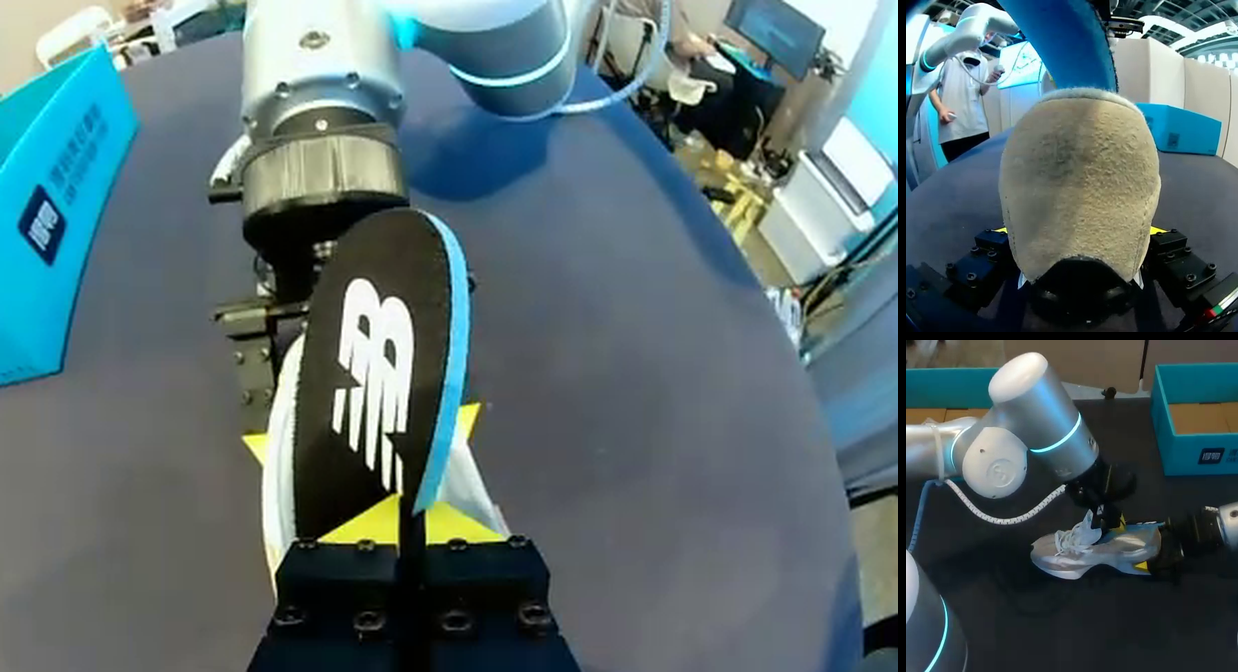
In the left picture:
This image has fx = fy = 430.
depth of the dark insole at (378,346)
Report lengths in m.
0.115m

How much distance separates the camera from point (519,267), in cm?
32.0cm

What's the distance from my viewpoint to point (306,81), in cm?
17.3cm

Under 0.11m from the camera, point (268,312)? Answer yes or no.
no

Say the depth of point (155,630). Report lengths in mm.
166mm

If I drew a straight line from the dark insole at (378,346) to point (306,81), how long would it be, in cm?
14.9cm

